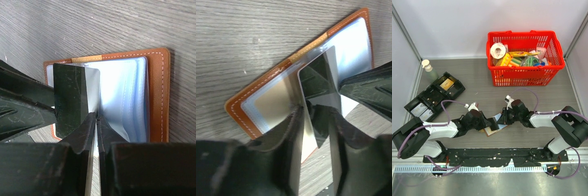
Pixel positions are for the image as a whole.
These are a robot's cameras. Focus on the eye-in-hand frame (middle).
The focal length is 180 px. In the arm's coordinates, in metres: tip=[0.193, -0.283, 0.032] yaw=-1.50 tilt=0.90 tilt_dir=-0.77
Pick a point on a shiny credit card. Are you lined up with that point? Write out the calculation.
Shiny credit card: at (319, 77)
Going straight down, the gripper lands at: (307, 107)
Gap right in the image ~ 0.014 m
Gap up in the image ~ 0.025 m
Image right, in the arm's axes = (cos(yaw), sin(yaw)) = (cos(-1.50), sin(-1.50)) = (0.071, -0.997)
Image up, in the arm's axes = (-sin(yaw), cos(yaw)) = (0.997, 0.071)
Move = gap right * image right + gap up * image up = 0.014 * (0.071, -0.997) + 0.025 * (0.997, 0.071) = (0.026, -0.012) m
Target = tip + move = (0.193, -0.283) + (0.026, -0.012) = (0.219, -0.295) m
Length of the move = sqrt(0.026**2 + (-0.012)**2) = 0.029 m
Lined up (within 0.02 m)? 0.029 >= 0.02, so no
